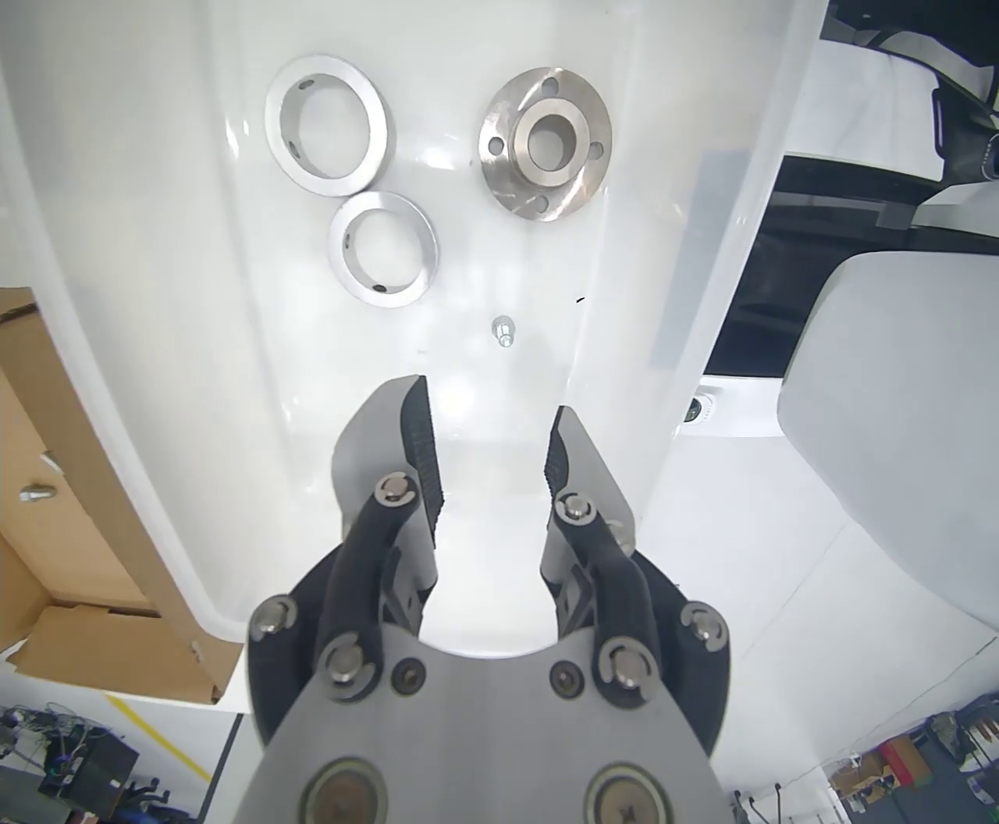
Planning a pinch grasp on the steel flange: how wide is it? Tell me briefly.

Around 6 cm across.

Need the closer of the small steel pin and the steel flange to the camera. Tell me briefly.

Should be the steel flange.

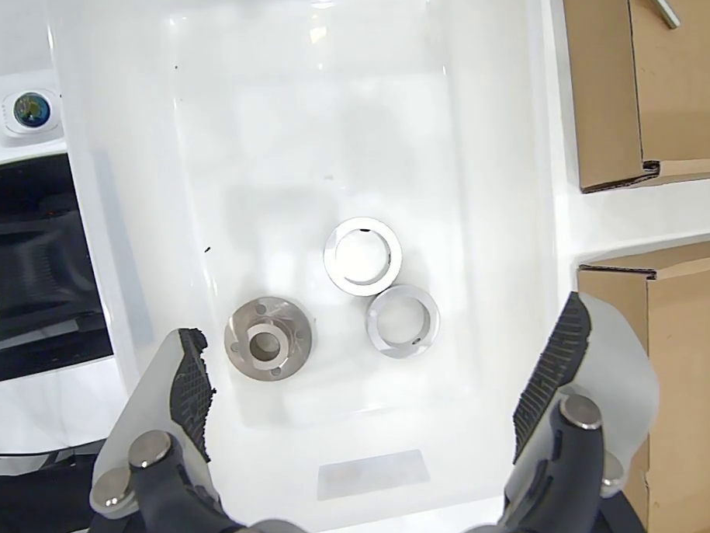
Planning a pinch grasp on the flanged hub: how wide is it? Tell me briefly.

Around 6 cm across.

